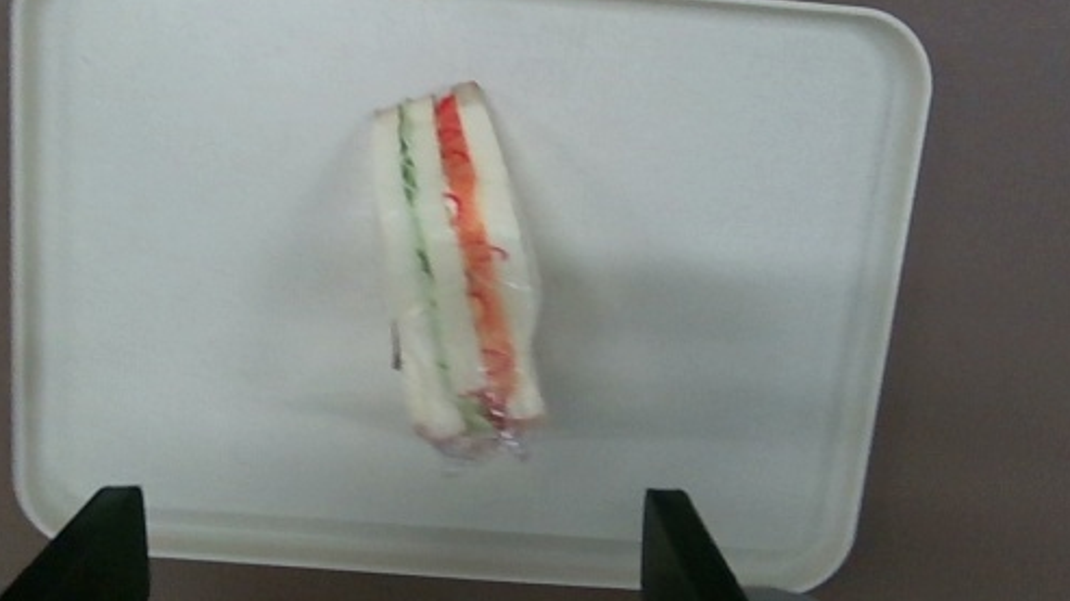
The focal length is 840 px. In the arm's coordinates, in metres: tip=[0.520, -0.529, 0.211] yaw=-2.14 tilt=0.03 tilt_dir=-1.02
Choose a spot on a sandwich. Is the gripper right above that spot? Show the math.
Sandwich: at (461, 276)
Where the gripper would land: (422, 325)
Gap right in the picture ≈ 0.014 m
Gap up in the picture ≈ 0.016 m
Picture right, in the arm's axes = (cos(yaw), sin(yaw)) = (cos(-2.14), sin(-2.14)) = (-0.539, -0.842)
Picture up, in the arm's axes = (-sin(yaw), cos(yaw)) = (0.842, -0.539)
Move = gap right * picture right + gap up * picture up = 0.014 * (-0.539, -0.842) + 0.016 * (0.842, -0.539) = (0.006, -0.020) m
Target = tip + move = (0.520, -0.529) + (0.006, -0.020) = (0.526, -0.549) m
Distance to move = sqrt(0.006^2 + (-0.020)^2) = 0.021 m
Lined up (within 0.02 m)? 0.021 >= 0.02, so no
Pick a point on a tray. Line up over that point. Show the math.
Tray: at (155, 135)
Where the gripper would land: (422, 325)
Gap right in the picture ≈ -0.115 m
Gap up in the picture ≈ 0.065 m
Picture right, in the arm's axes = (cos(yaw), sin(yaw)) = (cos(-2.14), sin(-2.14)) = (-0.539, -0.842)
Picture up, in the arm's axes = (-sin(yaw), cos(yaw)) = (0.842, -0.539)
Move = gap right * picture right + gap up * picture up = -0.115 * (-0.539, -0.842) + 0.065 * (0.842, -0.539) = (0.117, 0.062) m
Target = tip + move = (0.520, -0.529) + (0.117, 0.062) = (0.637, -0.467) m
Distance to move = sqrt(0.117^2 + 0.062^2) = 0.132 m
Lined up before moving (within 0.02 m)? 0.132 >= 0.02, so no
